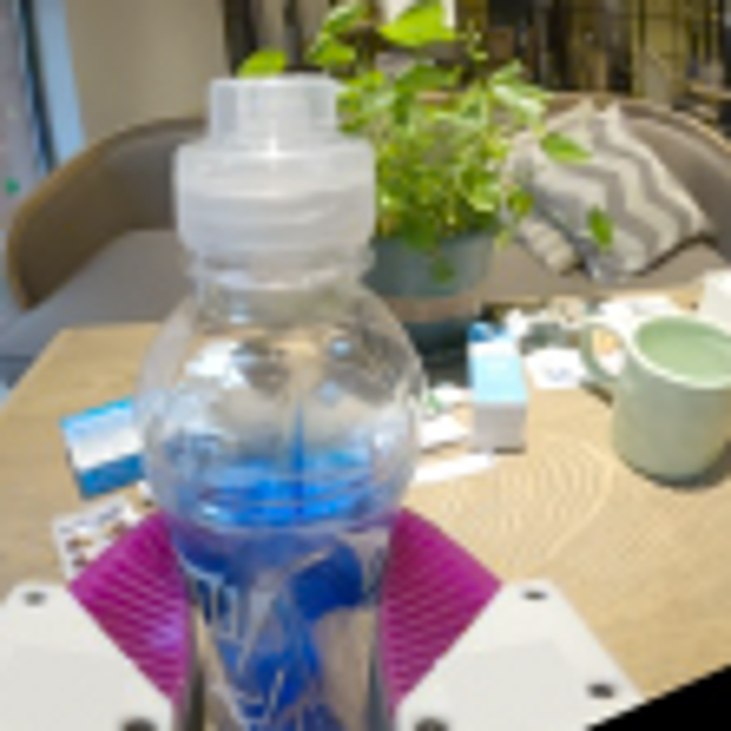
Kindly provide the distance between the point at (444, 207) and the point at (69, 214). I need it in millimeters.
1114 millimeters

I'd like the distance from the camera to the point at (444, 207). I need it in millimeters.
416 millimeters

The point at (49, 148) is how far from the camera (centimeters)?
151.8 centimeters

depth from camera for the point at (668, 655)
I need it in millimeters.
238 millimeters

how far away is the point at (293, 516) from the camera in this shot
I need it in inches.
3.7 inches

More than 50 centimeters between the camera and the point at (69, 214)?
yes

